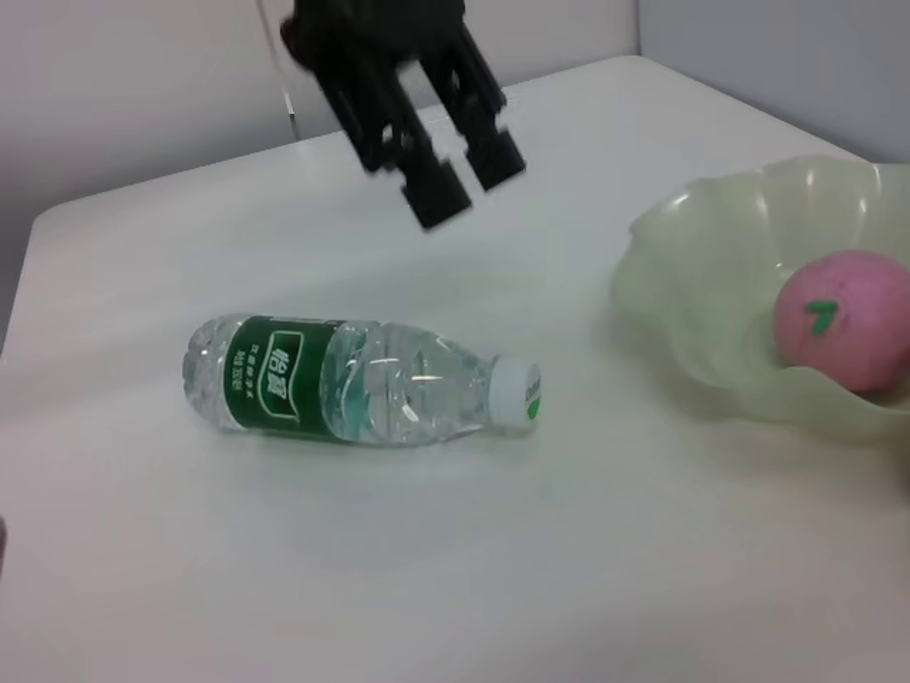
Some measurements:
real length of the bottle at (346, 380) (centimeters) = 18.1
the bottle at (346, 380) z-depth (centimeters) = 40.4
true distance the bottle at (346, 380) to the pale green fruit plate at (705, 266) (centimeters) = 21.0
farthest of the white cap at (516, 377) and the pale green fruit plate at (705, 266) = pale green fruit plate
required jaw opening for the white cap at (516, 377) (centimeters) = 2.3
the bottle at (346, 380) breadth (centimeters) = 6.0
